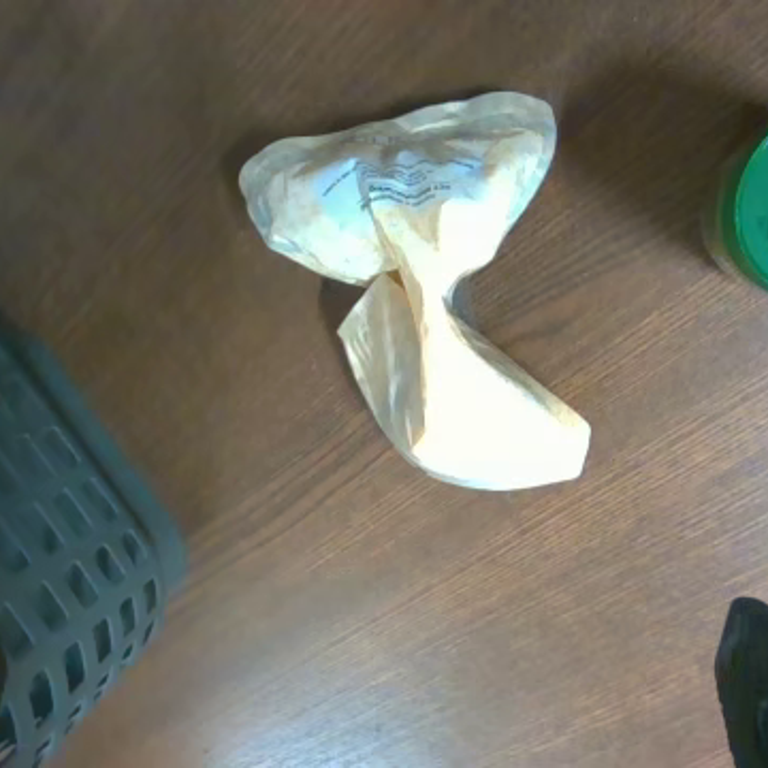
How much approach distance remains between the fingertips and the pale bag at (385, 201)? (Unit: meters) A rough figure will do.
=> 0.20 m.
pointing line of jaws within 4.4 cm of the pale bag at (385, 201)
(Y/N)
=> Y.
